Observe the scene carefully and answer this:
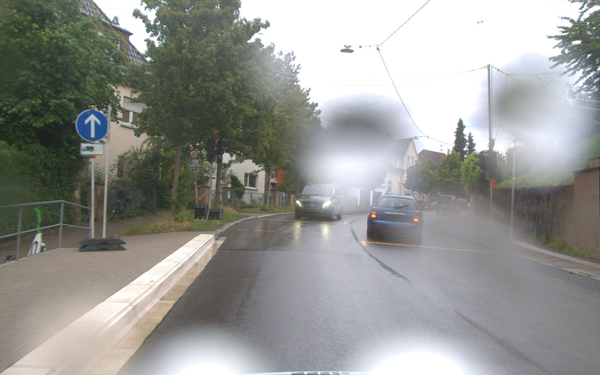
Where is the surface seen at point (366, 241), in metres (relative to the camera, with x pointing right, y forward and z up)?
(1.81, 14.81, -1.58)

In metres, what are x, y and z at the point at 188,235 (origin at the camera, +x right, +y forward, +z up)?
(-3.01, 13.11, -1.26)

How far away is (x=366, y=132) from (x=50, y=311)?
72.6m

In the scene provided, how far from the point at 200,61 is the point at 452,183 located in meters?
61.0

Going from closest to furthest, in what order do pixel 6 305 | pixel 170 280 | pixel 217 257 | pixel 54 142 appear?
pixel 6 305
pixel 170 280
pixel 217 257
pixel 54 142

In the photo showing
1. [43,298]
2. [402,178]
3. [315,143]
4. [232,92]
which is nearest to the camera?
[43,298]

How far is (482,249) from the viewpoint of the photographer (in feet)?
49.1

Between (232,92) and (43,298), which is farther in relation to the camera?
(232,92)

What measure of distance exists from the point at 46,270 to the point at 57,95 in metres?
9.65

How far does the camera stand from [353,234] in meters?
16.8

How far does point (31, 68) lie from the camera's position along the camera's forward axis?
1462cm

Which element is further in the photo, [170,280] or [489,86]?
[489,86]

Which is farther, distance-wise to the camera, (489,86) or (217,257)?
(489,86)

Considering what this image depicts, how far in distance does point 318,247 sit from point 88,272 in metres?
6.39

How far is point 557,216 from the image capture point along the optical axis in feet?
55.9

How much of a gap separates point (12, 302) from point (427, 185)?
6321cm

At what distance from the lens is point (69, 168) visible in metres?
16.0

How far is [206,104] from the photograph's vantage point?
48.8ft

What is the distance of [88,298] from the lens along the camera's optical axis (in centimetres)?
561

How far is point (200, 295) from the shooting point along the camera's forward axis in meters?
6.83

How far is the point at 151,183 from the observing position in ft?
77.0

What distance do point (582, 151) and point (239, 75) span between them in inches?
566

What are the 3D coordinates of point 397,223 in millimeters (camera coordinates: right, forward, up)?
(2712, 14862, -1085)
